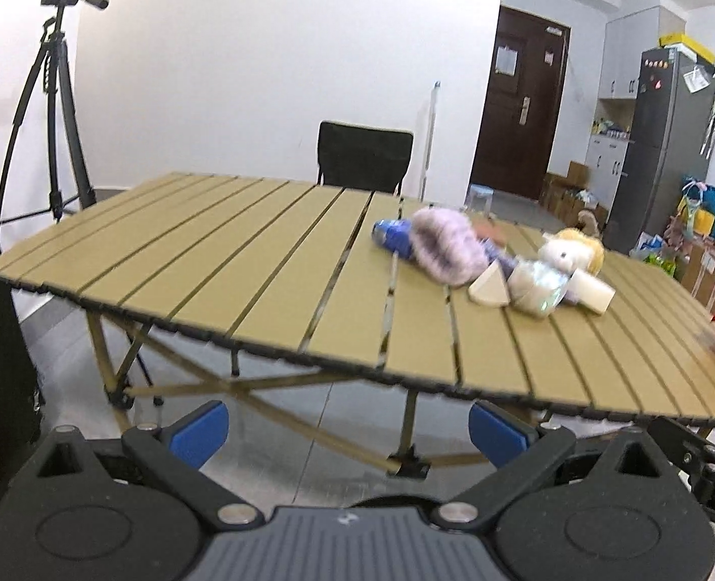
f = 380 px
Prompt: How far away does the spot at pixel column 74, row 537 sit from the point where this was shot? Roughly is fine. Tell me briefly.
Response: About 4 centimetres from the camera.

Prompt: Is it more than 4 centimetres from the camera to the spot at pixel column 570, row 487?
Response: Yes.

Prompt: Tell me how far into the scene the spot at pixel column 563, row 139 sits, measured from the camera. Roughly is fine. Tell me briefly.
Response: About 353 centimetres.

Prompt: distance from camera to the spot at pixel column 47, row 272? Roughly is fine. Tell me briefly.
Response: The camera is 32 centimetres from the spot at pixel column 47, row 272.

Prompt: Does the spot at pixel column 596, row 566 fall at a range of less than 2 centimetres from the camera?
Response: No.

